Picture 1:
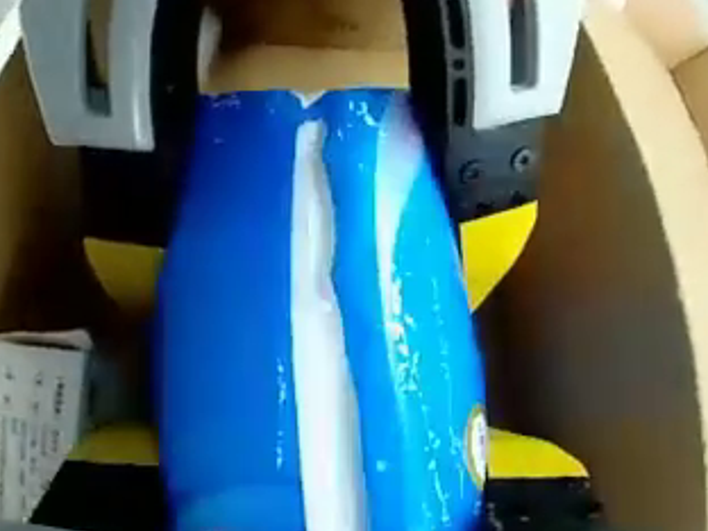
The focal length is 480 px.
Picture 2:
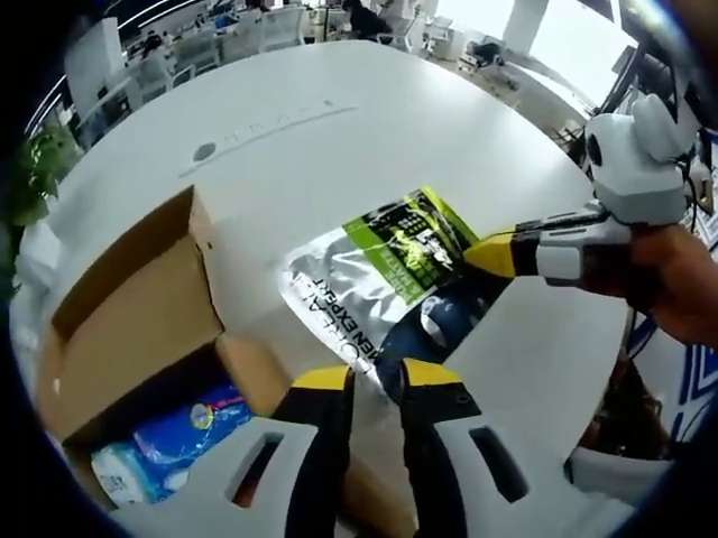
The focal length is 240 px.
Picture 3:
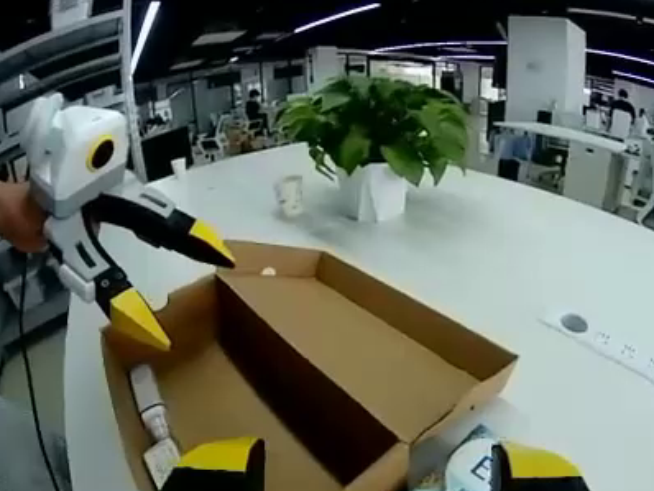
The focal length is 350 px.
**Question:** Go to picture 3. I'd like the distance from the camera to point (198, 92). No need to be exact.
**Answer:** 5.86 m.

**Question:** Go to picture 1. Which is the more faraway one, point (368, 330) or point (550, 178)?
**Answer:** Point (550, 178).

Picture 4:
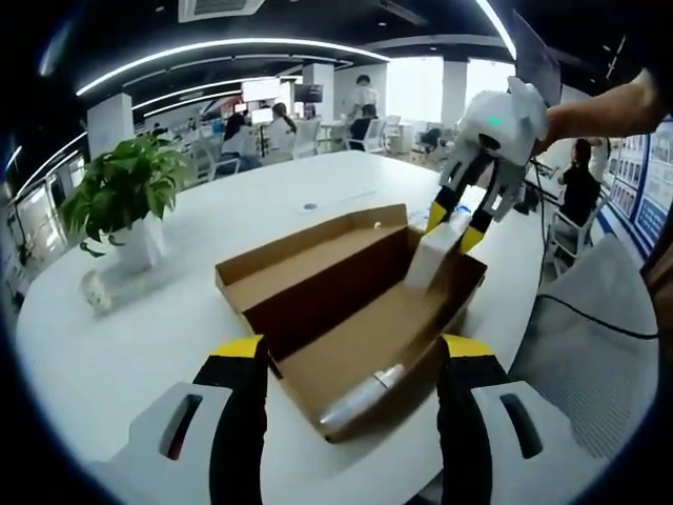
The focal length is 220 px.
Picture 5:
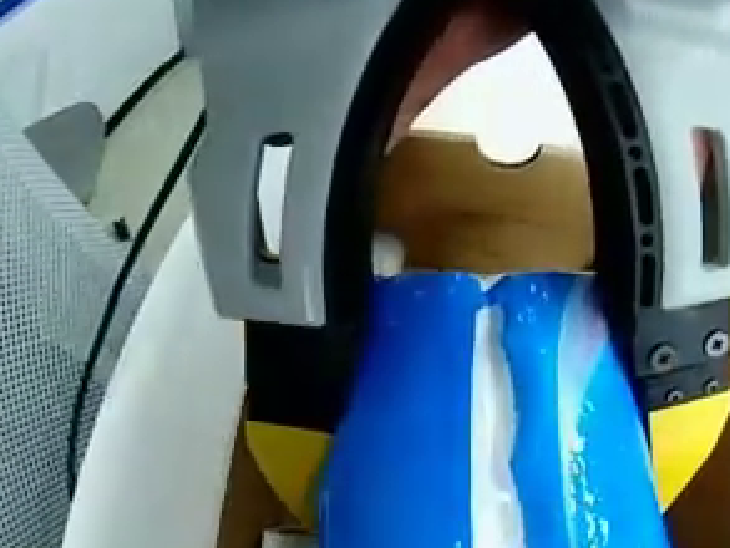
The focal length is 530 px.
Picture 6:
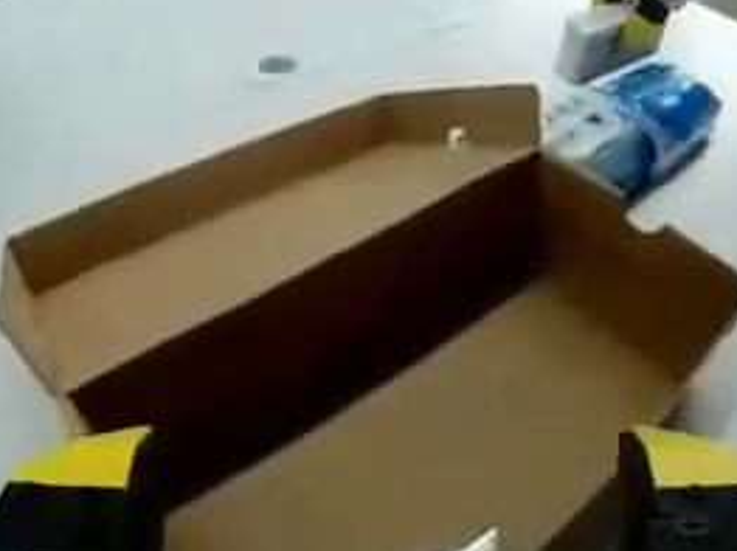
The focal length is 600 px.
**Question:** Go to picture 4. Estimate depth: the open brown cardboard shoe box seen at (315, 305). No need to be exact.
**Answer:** 0.28 m.

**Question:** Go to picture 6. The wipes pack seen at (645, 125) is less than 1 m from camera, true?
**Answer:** Yes.

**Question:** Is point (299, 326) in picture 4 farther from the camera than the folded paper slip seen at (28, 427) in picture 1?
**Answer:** Yes.

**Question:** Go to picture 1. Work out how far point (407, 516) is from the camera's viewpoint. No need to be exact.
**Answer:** 0.07 m.

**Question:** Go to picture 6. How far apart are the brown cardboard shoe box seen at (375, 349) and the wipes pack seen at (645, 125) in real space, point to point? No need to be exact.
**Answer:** 0.28 m.

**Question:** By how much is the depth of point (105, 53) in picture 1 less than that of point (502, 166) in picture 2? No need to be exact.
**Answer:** 0.23 m.

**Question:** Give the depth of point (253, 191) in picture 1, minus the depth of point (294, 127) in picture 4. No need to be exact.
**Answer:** -2.16 m.

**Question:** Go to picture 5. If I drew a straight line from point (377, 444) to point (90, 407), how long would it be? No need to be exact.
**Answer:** 0.23 m.

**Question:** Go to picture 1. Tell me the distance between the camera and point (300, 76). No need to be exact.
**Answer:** 0.20 m.

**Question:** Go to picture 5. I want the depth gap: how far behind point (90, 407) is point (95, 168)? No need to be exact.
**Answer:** 0.79 m.

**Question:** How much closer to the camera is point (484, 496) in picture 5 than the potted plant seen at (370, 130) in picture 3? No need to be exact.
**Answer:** 0.52 m.

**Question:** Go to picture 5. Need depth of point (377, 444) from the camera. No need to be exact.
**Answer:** 0.08 m.

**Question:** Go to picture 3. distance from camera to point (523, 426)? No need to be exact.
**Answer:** 0.25 m.

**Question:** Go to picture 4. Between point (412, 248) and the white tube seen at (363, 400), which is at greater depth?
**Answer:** Point (412, 248).

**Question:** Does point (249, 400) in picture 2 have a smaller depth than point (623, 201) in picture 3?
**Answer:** Yes.

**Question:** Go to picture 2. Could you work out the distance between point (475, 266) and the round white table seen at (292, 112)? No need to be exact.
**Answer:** 0.34 m.

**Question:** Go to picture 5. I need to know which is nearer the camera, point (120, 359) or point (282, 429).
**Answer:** Point (282, 429).

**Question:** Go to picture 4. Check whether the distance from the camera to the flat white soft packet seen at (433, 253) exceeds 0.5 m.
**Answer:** No.

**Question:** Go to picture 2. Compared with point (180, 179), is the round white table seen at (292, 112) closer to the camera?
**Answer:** No.

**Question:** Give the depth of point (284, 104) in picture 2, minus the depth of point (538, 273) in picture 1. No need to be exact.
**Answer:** 0.18 m.

